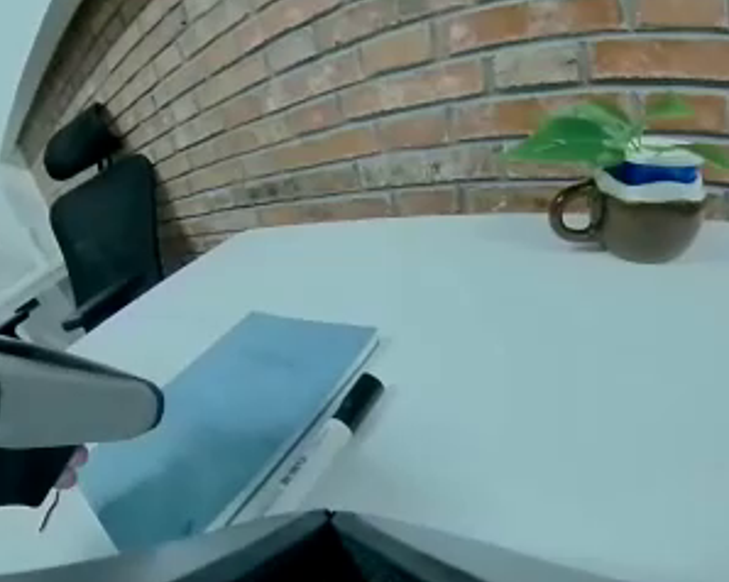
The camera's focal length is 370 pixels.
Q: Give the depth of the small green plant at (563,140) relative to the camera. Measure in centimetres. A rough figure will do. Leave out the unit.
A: 27
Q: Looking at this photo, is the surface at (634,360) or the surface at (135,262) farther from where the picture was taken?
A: surface at (135,262)
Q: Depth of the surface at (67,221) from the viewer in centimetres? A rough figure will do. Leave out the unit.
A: 106
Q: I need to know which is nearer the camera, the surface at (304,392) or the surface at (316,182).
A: surface at (304,392)
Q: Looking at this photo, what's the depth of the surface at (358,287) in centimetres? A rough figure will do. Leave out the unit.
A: 36
